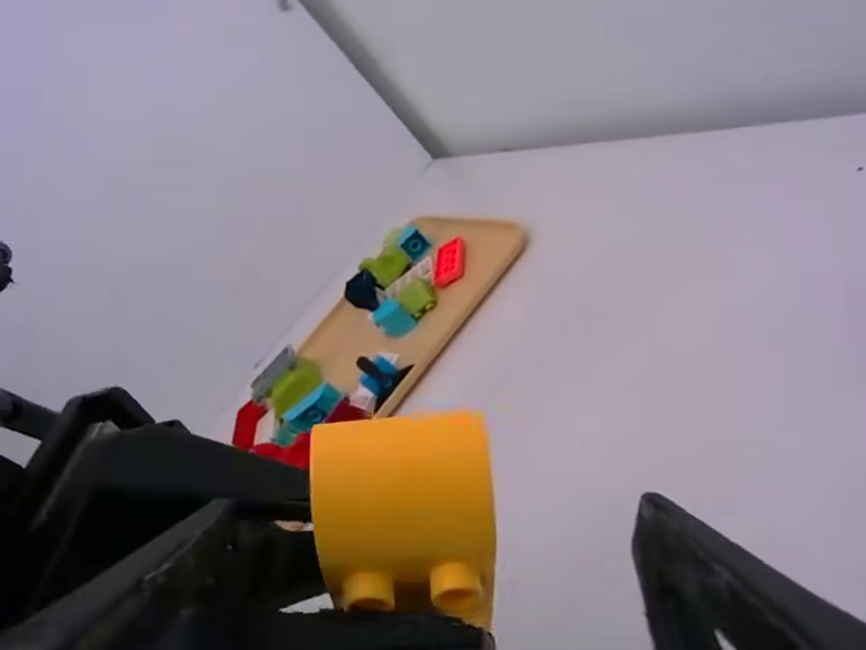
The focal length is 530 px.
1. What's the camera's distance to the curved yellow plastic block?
about 9.2 cm
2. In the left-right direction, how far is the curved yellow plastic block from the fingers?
left: 0.6 cm
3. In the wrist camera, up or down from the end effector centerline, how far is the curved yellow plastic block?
up: 0.8 cm
